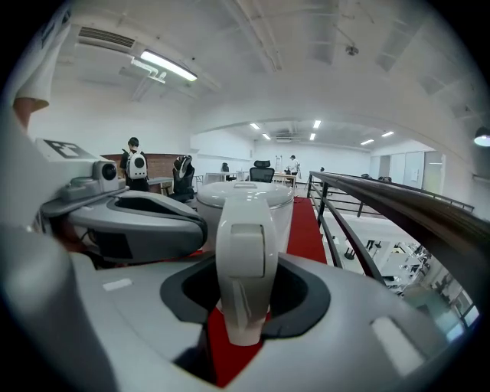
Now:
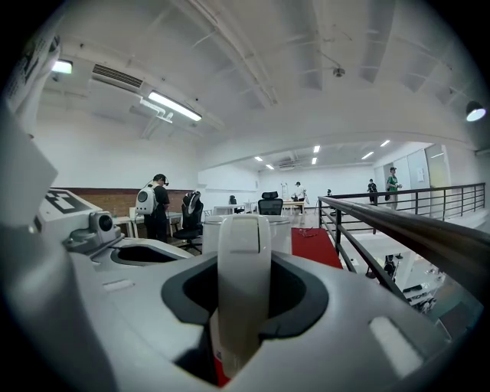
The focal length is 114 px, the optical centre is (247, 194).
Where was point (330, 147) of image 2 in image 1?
[331, 125]
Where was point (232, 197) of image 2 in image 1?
[224, 164]
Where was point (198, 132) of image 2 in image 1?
[192, 93]
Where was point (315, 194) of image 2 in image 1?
[308, 169]
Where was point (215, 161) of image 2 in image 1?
[209, 125]
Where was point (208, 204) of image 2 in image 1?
[200, 169]
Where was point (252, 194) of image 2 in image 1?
[245, 163]
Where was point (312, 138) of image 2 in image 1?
[314, 112]
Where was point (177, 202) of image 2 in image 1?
[168, 167]
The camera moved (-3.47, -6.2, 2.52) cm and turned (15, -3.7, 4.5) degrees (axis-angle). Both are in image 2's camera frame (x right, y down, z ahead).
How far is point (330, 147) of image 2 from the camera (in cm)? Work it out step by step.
In image 1: (331, 125)
Lens distortion: too large to triangulate
Depth by eye ≈ 441.0 cm
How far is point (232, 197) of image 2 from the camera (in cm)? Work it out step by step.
In image 1: (224, 164)
Lens distortion: small
With the camera's turn undone = (224, 164) rotated by (-15, 3.7, -4.5) degrees = (231, 196)
Parallax in x = 231 - 232 = -1 px, too small to triangulate
Depth by eye ≈ 532.9 cm
